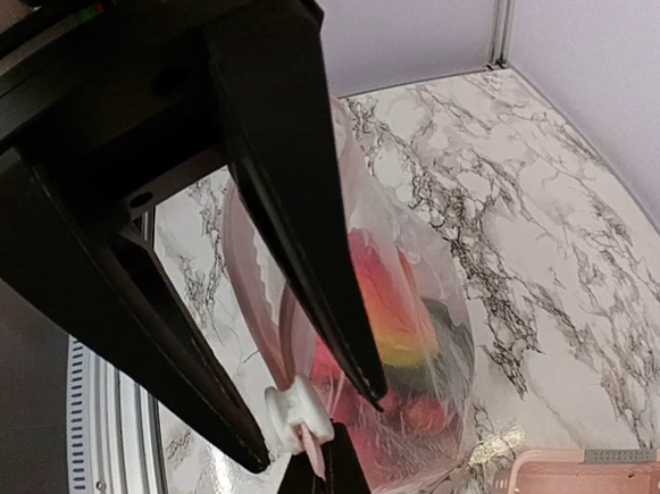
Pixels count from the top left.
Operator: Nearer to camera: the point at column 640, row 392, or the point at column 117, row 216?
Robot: The point at column 117, row 216.
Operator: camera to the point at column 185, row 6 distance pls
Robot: 5.5 cm.
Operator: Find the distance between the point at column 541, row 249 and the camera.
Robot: 44.8 cm.
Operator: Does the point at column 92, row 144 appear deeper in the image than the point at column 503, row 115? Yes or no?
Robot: No.
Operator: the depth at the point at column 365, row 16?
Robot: 61.1 cm.
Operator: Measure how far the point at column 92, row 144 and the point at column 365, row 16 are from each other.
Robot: 67.9 cm.
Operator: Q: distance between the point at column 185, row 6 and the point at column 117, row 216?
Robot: 5.4 cm.
